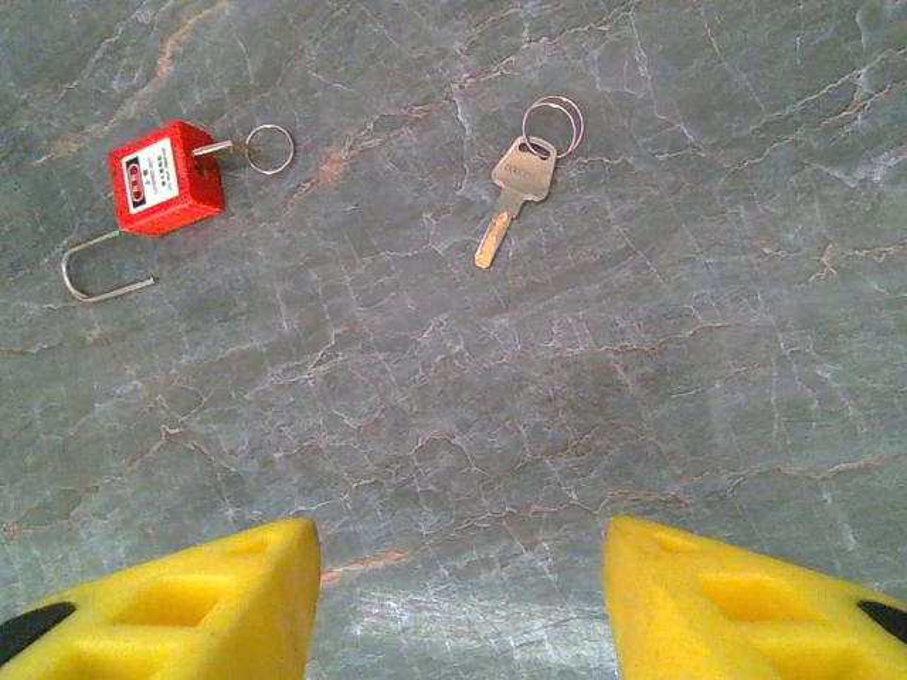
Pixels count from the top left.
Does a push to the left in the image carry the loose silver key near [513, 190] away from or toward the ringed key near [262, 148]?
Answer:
toward
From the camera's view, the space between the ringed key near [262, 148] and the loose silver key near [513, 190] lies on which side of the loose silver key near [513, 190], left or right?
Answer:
left
